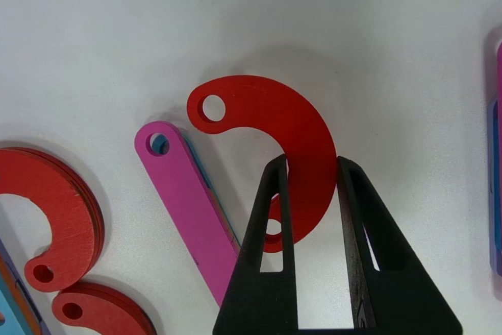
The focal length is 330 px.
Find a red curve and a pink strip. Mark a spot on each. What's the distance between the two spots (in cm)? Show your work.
Red curve: pixel (293, 153), depth ≈ 12.7 cm
Pink strip: pixel (190, 204), depth ≈ 14.1 cm
Offset in the image plane ≈ 4.8 cm
Depth offset = 14.1 − 12.7 = 1.4 cm
Straight-line distance = √(offset in the image plane² + depth offset²) = √(4.8² + 1.4²) = 5.0 cm
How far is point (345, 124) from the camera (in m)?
0.14
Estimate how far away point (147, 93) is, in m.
0.14
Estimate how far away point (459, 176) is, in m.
0.15
